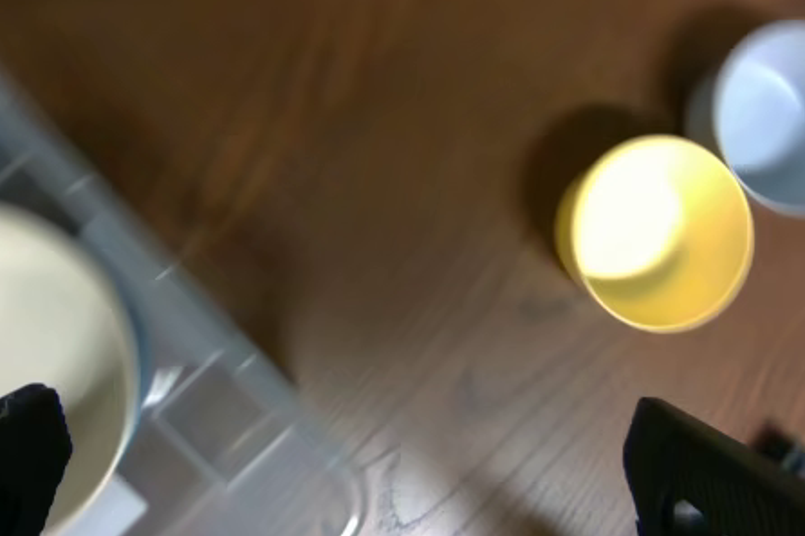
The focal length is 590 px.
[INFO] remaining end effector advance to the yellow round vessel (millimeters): 297
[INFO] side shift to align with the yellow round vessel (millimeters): right 216
